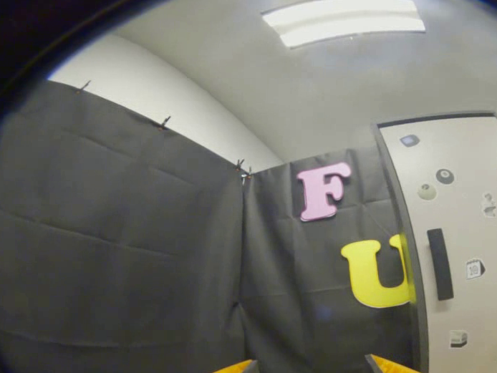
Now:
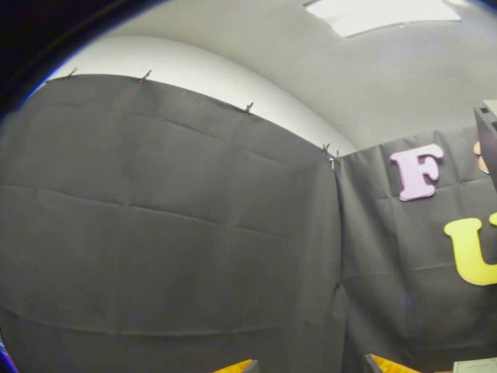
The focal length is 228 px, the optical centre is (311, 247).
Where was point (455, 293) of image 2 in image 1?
[351, 315]
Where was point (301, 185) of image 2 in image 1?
[203, 203]
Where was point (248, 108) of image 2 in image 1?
[165, 122]
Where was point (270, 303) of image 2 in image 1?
[161, 321]
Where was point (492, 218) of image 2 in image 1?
[392, 240]
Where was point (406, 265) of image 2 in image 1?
[301, 285]
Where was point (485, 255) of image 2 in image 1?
[382, 278]
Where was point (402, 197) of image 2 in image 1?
[302, 217]
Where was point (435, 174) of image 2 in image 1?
[338, 194]
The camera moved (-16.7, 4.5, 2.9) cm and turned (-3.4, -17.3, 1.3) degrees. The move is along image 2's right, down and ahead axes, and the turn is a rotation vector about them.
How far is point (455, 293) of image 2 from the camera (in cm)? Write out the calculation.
Same point in image 1: (351, 315)
Lens distortion: too large to triangulate
Depth by eye ≈ 82.4 cm
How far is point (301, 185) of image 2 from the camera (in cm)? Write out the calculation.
Same point in image 1: (203, 203)
Lens distortion: too large to triangulate
Depth by eye ≈ 111.1 cm
